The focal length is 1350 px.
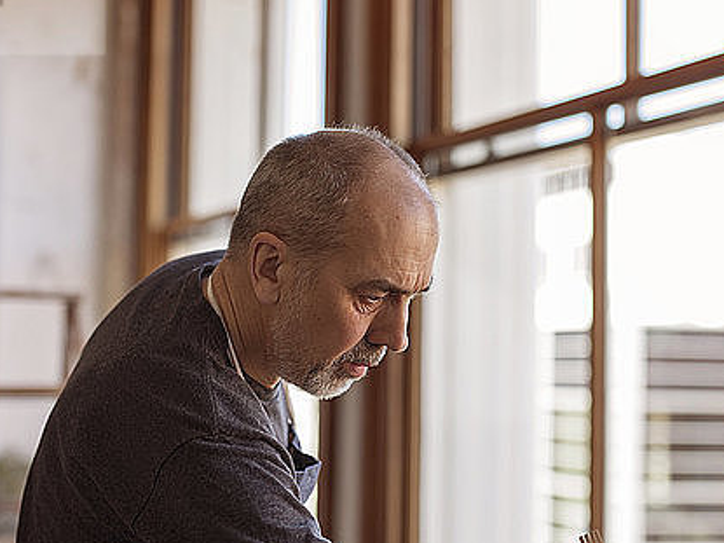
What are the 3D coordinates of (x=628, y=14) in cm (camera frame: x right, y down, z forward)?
(53, -51, 271)

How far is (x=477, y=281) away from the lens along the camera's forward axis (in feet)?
11.3

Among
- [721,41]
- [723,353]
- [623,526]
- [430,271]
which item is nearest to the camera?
[430,271]

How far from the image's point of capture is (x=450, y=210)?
357 cm

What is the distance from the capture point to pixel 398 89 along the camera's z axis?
3.55 meters

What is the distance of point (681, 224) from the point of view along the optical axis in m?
18.8

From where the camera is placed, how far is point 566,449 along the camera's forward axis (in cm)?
1420

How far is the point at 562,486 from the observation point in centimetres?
1392

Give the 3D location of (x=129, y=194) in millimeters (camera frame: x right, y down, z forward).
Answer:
(-925, -306, 5402)

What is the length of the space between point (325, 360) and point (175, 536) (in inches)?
12.5

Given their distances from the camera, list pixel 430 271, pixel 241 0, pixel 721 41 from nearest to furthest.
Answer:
1. pixel 430 271
2. pixel 721 41
3. pixel 241 0

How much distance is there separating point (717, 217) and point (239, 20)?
16087 millimetres

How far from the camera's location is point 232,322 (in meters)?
1.76

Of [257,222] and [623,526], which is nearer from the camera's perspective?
[257,222]

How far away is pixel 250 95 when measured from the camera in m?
4.76

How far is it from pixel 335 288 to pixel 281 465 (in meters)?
0.23

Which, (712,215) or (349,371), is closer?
(349,371)

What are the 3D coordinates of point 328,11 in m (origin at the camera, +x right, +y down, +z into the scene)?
(-0.09, -0.73, 3.79)

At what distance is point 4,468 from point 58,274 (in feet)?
2.49

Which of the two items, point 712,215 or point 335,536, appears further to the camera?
point 712,215

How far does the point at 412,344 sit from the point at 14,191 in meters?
2.25

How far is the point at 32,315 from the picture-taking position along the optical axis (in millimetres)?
5172

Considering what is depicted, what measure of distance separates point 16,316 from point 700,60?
3340 mm
